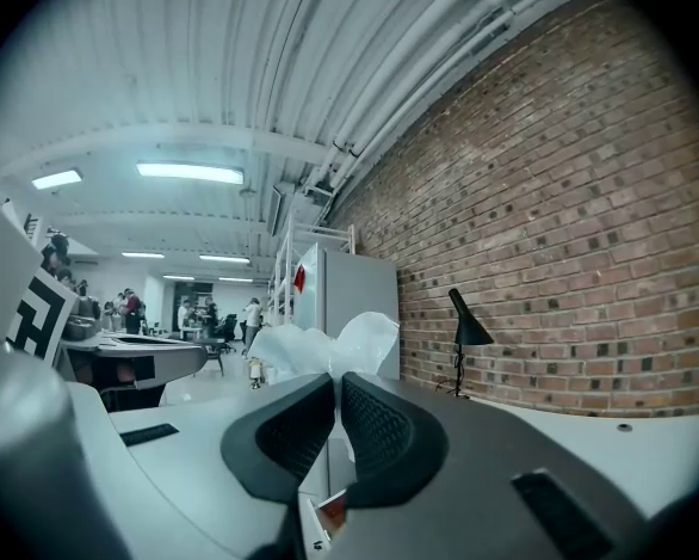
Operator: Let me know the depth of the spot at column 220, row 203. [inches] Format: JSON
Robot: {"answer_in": 92.9}
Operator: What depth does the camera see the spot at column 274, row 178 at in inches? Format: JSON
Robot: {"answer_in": 80.4}
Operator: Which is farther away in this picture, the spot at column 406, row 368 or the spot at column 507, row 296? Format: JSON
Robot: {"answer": "spot at column 406, row 368"}
